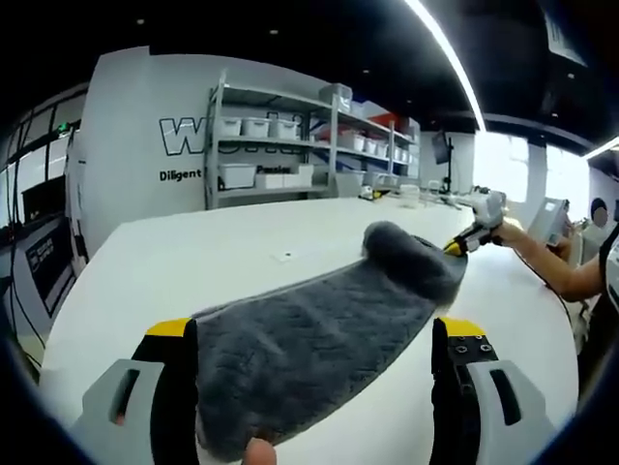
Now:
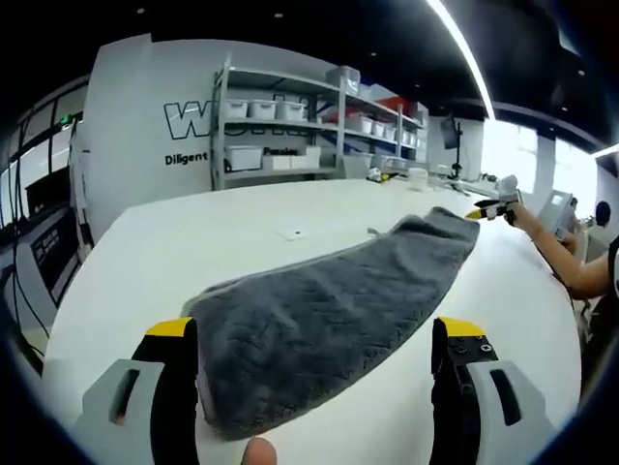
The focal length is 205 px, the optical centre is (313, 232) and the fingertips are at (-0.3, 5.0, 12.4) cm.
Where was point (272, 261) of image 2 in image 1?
[259, 285]
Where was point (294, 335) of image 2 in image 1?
[280, 362]
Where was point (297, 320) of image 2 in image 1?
[283, 346]
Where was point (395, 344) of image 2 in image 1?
[381, 367]
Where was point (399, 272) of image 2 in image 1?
[384, 295]
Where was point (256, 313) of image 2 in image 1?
[242, 340]
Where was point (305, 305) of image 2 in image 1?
[290, 331]
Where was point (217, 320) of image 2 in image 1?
[205, 346]
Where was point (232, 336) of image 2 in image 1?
[220, 363]
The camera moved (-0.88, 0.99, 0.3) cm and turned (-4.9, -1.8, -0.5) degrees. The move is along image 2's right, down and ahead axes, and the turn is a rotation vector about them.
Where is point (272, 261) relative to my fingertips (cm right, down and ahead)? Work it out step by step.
Match in image 1: (259, 285)
Lens distortion: small
Corrected for the turn = (259, 285) rotated by (4.9, 1.8, 0.5) degrees = (266, 266)
Parallax in x = 266 - 272 = -6 px, too small to triangulate
Depth by eye ≈ 30.8 cm
Right of the camera = (x - centre x) · depth / focal length = (272 - 313) · 30.8 / 205 = -6.2 cm
Down from the camera = (y - centre y) · depth / focal length = (261 - 232) · 30.8 / 205 = 4.4 cm
Offset = (right, down, depth) - fingertips = (-6.2, 4.4, 30.8) - (-0.3, 5.0, 12.4) = (-5.9, -0.6, 18.4) cm
Between the fingers? no
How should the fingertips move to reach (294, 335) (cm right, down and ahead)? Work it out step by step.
Match in image 1: (280, 362)
Lens distortion: too large to triangulate
Depth by eye ≈ 16.0 cm
Right of the camera ≈ -1.6 cm
Down from the camera ≈ 8.9 cm
Offset = (right, down, depth) - fingertips = (-1.6, 8.9, 16.0) - (-0.3, 5.0, 12.4) = (-1.3, 3.9, 3.6) cm
Between the fingers? no
